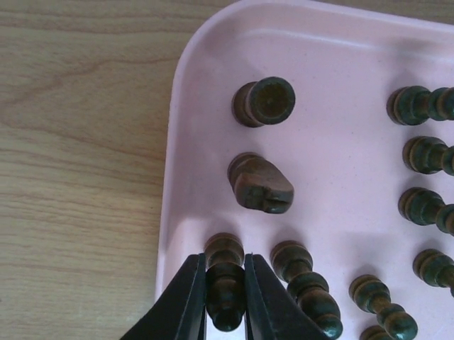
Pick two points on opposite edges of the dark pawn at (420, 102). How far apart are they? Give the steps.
Actual size ≈ 1.3 cm
Edges: (420, 86), (420, 123)
Size in pixels = 123 − 86 = 37 px
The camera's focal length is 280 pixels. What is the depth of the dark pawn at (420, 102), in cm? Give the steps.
Depth = focal length × actual size / size in pixels = 280 × 1.3 / 37 = 9.8 cm
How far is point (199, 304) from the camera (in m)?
0.077
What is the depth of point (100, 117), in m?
0.105
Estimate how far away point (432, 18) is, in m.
0.109
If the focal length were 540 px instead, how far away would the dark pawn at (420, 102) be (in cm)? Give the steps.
Depth = focal length × actual size / size in pixels = 540 × 1.3 / 37 = 19.0 cm
